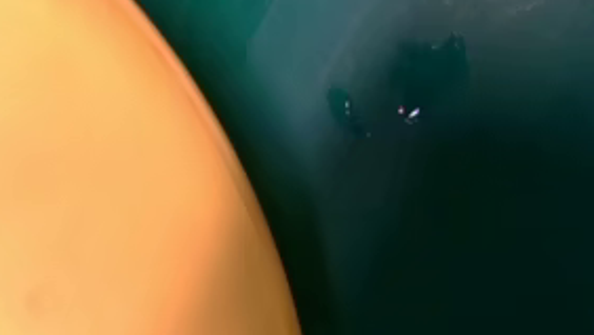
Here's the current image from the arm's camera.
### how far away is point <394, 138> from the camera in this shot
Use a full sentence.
In this image, the depth of point <394, 138> is roughly 10.3 centimetres.

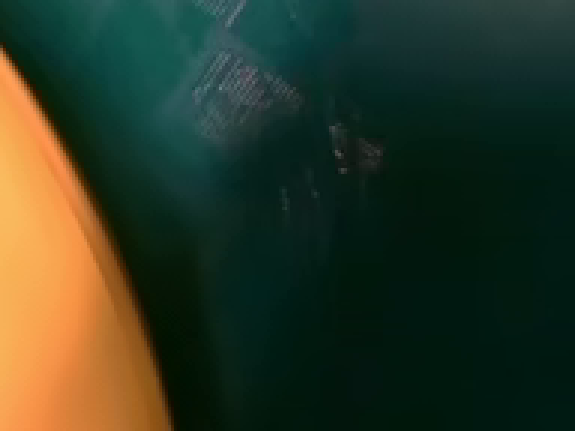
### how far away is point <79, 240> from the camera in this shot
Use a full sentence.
In this image, the depth of point <79, 240> is roughly 10.7 centimetres.

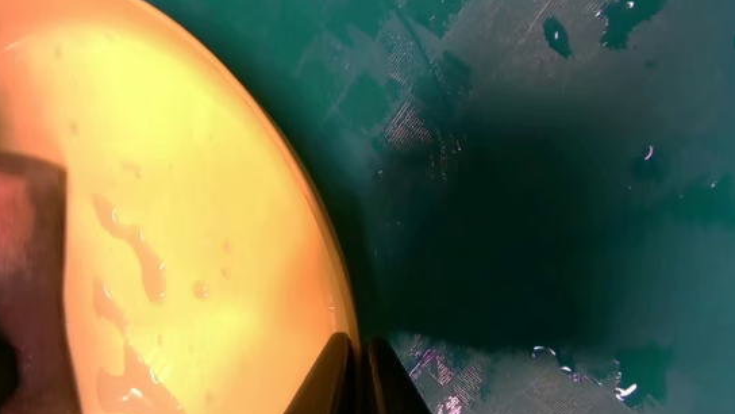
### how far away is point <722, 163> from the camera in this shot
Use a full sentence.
In this image, the depth of point <722, 163> is roughly 8.5 centimetres.

